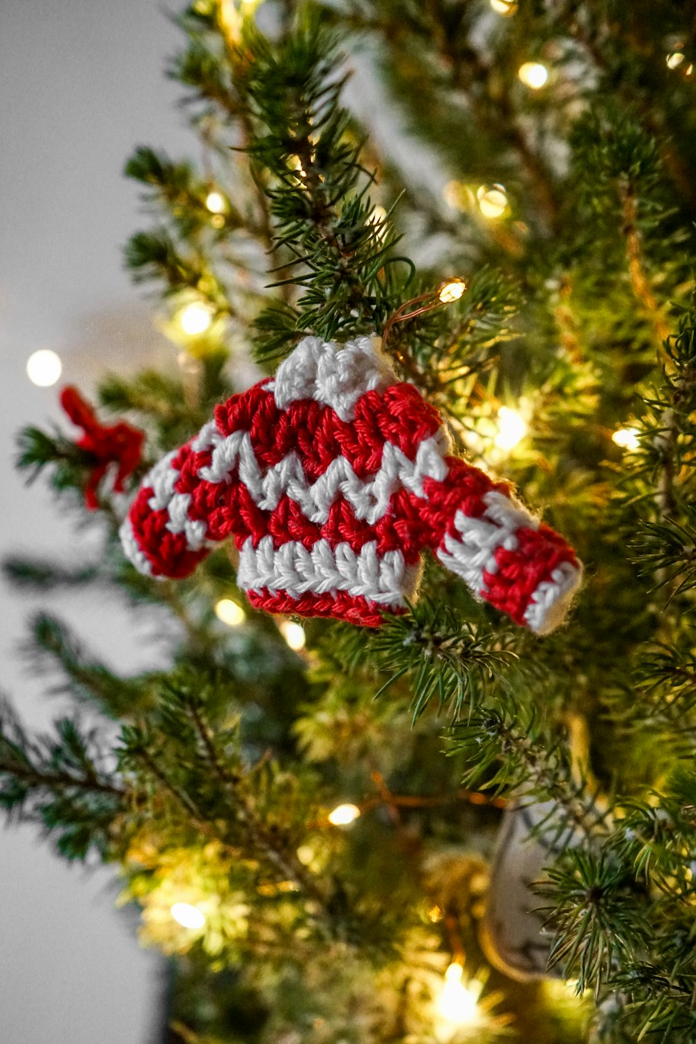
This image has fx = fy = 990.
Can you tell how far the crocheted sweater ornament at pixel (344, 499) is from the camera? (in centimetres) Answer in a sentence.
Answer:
From the lens, the crocheted sweater ornament at pixel (344, 499) is about 20.6cm away.
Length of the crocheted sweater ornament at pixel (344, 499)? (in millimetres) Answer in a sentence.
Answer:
The overall length of the crocheted sweater ornament at pixel (344, 499) works out to 87mm.
